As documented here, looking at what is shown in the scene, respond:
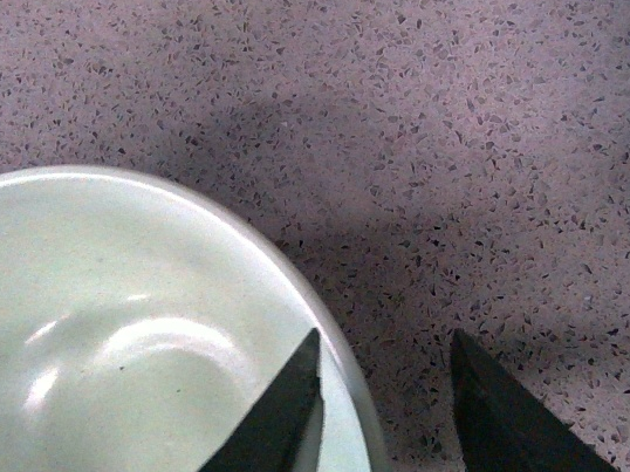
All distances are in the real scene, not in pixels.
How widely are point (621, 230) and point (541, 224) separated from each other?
2.1 centimetres

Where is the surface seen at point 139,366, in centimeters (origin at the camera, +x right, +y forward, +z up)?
(-5.0, 13.7, -3.8)

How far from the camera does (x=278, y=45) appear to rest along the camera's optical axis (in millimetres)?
152

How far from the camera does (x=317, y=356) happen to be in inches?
3.40

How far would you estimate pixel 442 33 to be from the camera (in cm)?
14.3

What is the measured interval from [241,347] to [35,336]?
5.6 cm

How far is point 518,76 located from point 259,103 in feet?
0.262

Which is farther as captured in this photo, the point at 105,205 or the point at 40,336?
the point at 40,336

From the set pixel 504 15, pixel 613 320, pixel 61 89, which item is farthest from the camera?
pixel 61 89

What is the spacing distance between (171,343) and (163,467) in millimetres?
35

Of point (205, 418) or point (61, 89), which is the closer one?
point (205, 418)

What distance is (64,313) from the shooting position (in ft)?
0.426

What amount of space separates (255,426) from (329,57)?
0.116 metres

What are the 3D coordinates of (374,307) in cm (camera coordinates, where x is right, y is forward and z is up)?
(1.7, 13.2, -2.0)

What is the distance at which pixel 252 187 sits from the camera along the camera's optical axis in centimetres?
14.5

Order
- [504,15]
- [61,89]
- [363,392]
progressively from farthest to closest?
[61,89] > [504,15] > [363,392]

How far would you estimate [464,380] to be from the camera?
0.086 metres

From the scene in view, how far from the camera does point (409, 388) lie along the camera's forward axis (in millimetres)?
126

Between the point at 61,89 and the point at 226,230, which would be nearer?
the point at 226,230

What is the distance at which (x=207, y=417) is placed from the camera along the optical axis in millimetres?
133

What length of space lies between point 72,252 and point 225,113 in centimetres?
6.4

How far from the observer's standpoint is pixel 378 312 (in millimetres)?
131

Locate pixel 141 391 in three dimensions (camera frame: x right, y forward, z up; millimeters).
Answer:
(-50, 136, -45)
